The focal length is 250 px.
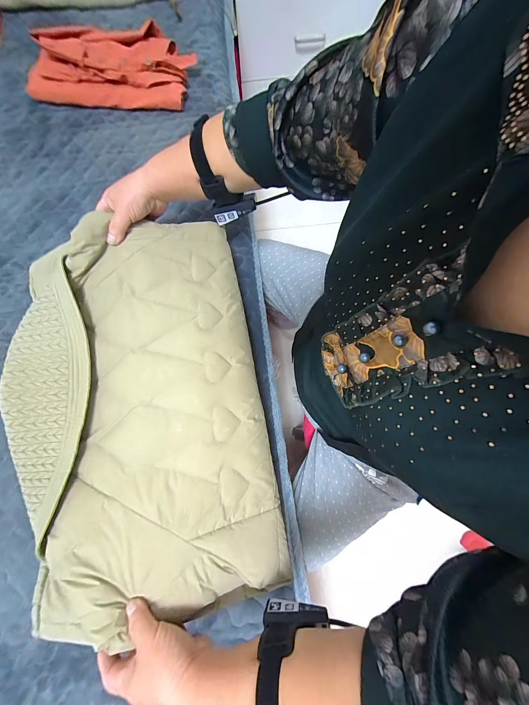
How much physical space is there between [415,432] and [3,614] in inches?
23.04

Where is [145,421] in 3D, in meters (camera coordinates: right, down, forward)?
(-0.157, 0.091, 0.329)

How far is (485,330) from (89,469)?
422mm

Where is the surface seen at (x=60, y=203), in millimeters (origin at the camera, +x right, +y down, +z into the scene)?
(-413, -302, 504)

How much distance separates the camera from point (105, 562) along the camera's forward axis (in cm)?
28.3

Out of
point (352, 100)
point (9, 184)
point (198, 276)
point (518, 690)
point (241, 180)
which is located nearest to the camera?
point (518, 690)

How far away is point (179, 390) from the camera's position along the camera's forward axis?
343mm

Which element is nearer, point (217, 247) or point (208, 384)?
point (208, 384)

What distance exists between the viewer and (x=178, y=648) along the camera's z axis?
238 millimetres

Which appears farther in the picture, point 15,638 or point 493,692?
point 15,638

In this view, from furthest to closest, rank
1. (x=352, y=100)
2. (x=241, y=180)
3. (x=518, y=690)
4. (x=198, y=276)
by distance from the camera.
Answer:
(x=198, y=276), (x=241, y=180), (x=352, y=100), (x=518, y=690)

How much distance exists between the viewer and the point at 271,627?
0.249 metres

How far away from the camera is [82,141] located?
0.535 meters

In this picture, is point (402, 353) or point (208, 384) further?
point (208, 384)

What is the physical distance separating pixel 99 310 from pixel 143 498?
0.263m

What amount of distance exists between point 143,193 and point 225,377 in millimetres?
278

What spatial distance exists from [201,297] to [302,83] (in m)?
0.258

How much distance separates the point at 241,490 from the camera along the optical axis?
0.325 metres

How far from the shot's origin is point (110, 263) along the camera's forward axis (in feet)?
1.220

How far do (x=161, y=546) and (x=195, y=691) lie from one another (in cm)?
11.7

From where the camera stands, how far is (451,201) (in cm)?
14.6

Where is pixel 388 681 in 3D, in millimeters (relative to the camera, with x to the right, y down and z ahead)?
(84, 222, 168)

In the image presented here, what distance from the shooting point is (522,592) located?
0.140 m
